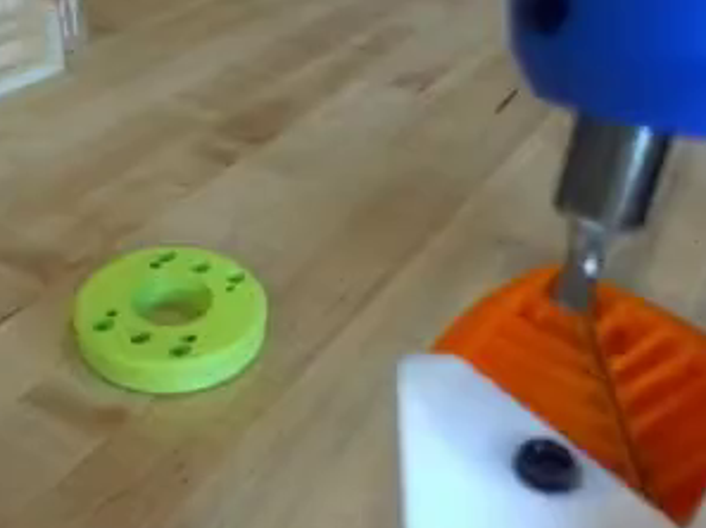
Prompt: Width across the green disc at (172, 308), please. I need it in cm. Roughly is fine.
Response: 9

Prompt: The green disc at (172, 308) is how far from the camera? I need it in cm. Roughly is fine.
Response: 42

